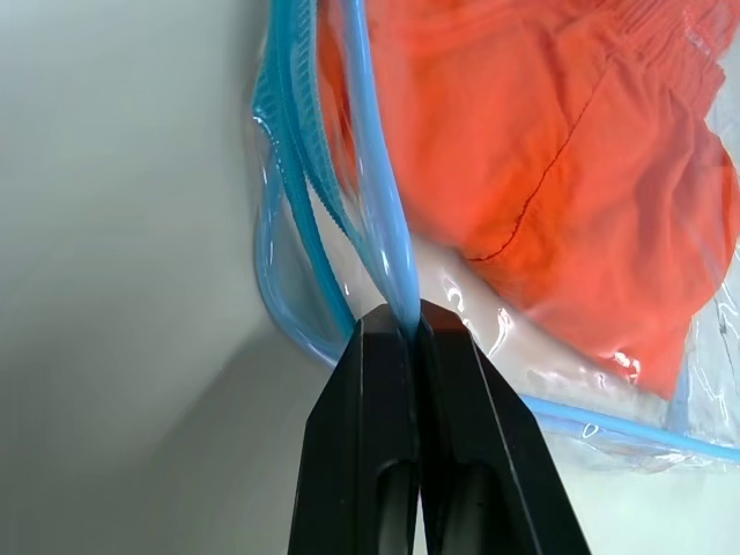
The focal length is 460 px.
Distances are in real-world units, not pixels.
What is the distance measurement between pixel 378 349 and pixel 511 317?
9.0 cm

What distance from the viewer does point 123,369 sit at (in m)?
0.091

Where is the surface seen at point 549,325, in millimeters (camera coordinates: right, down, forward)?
(63, 16, 154)

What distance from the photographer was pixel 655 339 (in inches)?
6.98

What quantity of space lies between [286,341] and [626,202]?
0.486 feet

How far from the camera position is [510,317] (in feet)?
0.487

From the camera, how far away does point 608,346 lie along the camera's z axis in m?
0.165

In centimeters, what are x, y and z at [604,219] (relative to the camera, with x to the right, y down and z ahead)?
(9.0, -2.2, 17.0)

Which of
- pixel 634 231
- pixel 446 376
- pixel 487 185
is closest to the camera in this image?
pixel 446 376

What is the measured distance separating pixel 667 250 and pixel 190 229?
18.4 cm

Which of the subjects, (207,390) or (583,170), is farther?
(583,170)

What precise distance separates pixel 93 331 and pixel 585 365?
0.151 meters

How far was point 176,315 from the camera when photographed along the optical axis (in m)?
0.098

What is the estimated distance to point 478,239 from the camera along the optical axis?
0.136 metres

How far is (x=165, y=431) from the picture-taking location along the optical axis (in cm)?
9.2

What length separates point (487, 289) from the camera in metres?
0.144

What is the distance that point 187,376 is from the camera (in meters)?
0.096

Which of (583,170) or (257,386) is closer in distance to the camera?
(257,386)

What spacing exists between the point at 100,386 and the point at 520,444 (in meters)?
0.077

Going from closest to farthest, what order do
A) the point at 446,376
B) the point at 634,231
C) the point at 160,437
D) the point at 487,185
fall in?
the point at 446,376 < the point at 160,437 < the point at 487,185 < the point at 634,231

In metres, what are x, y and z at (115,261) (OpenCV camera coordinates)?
(-0.051, -0.003, 0.094)

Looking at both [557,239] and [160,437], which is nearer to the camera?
[160,437]

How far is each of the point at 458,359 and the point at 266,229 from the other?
0.059 metres
